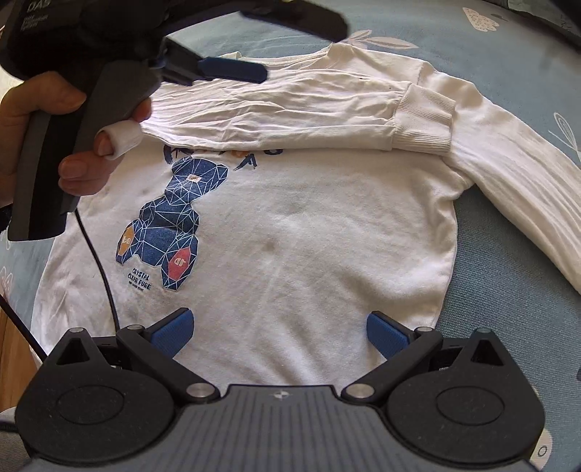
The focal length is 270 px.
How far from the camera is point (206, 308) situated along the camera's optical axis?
0.584 ft

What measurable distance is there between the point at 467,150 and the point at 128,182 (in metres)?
0.327

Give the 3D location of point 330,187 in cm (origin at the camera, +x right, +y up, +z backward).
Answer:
(3.5, 4.3, -18.5)

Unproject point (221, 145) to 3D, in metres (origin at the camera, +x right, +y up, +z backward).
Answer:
(-0.054, 0.095, -0.230)

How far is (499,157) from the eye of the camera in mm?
151

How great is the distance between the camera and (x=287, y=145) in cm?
20.3

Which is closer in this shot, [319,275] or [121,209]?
[319,275]

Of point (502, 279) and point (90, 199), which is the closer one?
point (502, 279)

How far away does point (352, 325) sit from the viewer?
0.150 m

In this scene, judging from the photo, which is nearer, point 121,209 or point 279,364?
point 279,364

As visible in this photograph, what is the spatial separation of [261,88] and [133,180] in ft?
0.556

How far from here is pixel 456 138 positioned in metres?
0.166

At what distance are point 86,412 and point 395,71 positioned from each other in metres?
0.319

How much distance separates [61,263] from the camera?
9.93 inches

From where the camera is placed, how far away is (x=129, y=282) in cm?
20.6

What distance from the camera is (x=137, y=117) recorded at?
13.4 centimetres

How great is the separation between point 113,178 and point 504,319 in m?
0.397

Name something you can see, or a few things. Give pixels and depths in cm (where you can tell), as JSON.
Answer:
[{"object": "white long-sleeved shirt", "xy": [309, 247], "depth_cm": 17.5}, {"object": "black cable", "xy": [98, 261]}]
